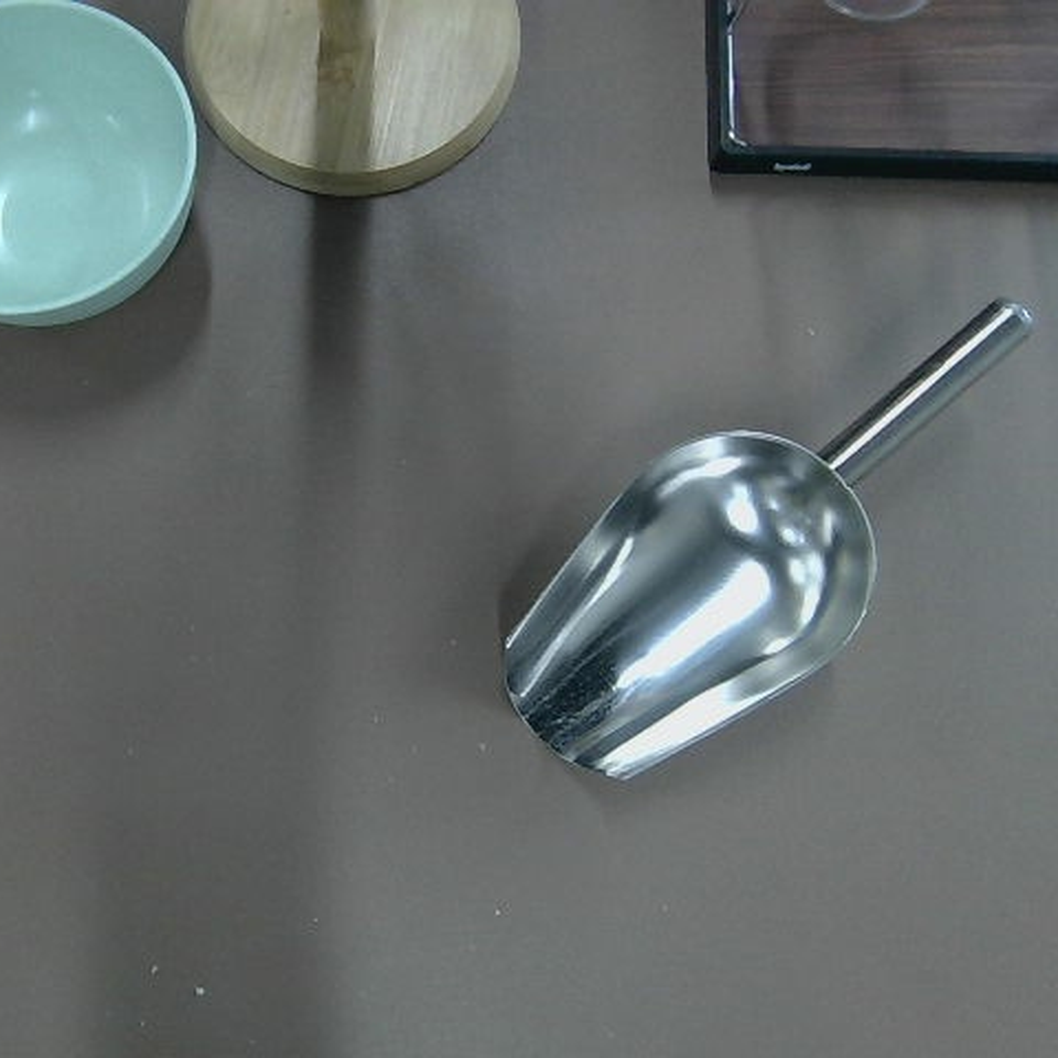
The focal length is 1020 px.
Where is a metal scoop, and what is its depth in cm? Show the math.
Location: (719, 585)
Edges: (727, 433), (847, 639)
Size in the image = sqrt((847 - 727)^2 + (639 - 433)^2) = 238 px
True size: about 8.9 cm
Distance from the camera = focal length * true size / size in the image = 1020 * 8.9 / 238 = 38.1 cm
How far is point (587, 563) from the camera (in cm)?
39.3
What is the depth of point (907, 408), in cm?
38.5
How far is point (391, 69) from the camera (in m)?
0.45
